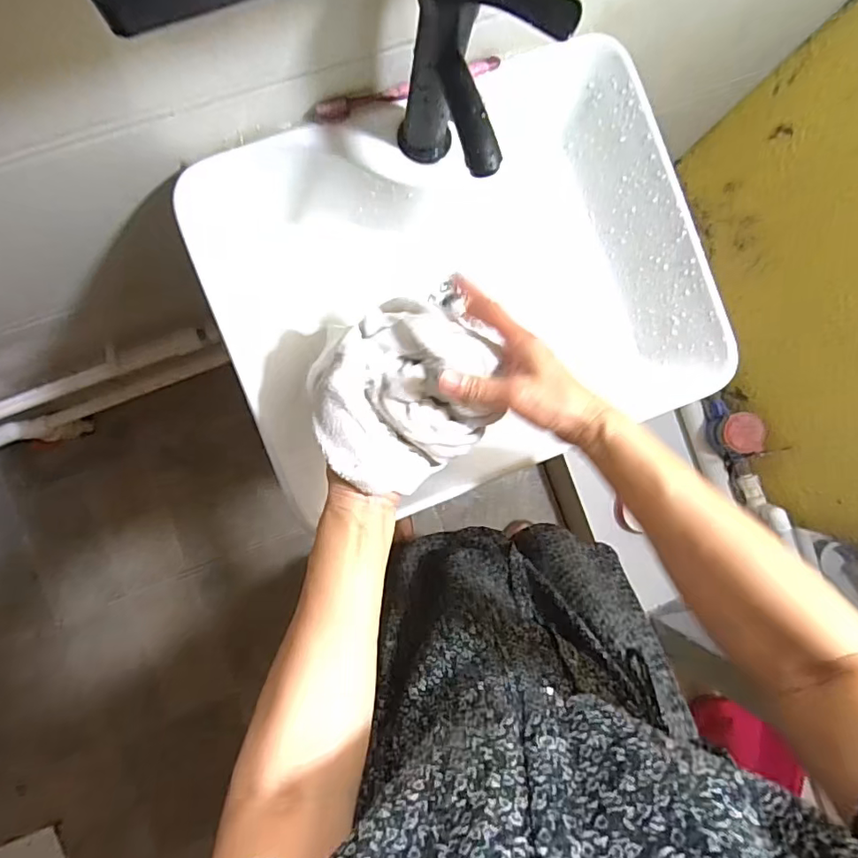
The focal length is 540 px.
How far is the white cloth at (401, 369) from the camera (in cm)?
46.4
